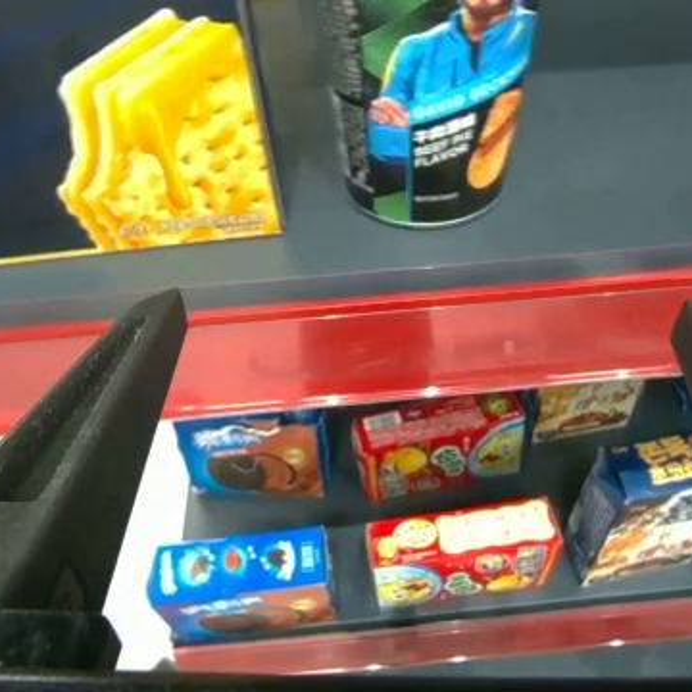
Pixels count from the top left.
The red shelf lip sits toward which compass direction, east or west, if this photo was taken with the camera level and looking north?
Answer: east
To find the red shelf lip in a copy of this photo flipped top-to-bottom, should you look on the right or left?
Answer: right
